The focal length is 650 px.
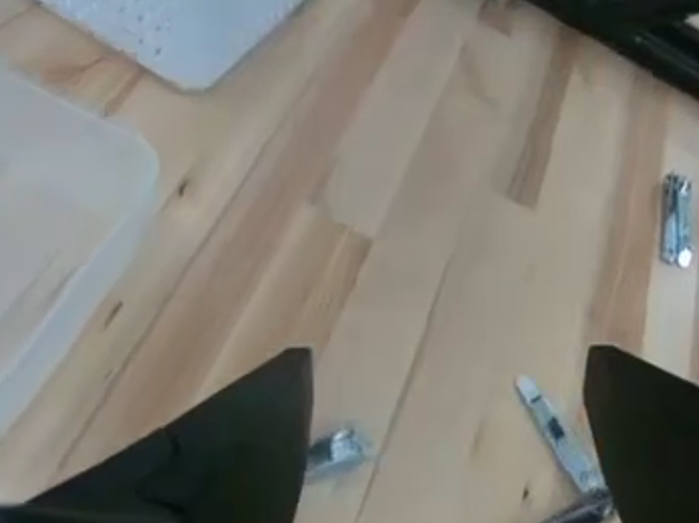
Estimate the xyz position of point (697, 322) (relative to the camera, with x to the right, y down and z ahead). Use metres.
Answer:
(0.229, 0.040, 0.411)

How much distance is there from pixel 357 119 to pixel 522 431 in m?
0.210

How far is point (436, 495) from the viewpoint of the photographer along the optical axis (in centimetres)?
30.4

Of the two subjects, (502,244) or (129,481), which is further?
(502,244)

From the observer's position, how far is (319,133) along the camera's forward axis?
0.392m

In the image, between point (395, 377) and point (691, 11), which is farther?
point (691, 11)

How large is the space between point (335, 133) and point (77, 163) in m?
0.144

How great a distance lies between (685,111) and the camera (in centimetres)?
52.5

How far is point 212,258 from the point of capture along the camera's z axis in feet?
1.087

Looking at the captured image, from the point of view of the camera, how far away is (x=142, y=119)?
1.179 feet

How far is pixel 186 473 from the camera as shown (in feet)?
0.212

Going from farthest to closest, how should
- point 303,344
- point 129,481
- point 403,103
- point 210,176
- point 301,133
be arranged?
1. point 403,103
2. point 301,133
3. point 210,176
4. point 303,344
5. point 129,481

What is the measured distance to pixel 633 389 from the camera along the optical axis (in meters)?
0.086

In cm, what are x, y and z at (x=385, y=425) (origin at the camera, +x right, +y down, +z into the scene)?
(1.8, 7.9, 31.5)

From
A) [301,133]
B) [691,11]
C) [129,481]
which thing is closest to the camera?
[129,481]

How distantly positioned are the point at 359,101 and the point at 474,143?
8.1 centimetres

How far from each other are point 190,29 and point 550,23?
0.320m

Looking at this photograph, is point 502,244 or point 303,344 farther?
point 502,244

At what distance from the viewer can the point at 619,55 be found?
0.535 metres

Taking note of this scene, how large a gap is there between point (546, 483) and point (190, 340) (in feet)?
0.622

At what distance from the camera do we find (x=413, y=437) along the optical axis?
1.034 feet

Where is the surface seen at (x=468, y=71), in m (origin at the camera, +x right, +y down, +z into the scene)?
(0.086, -0.137, 0.464)

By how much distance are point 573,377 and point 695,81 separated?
1.067 ft
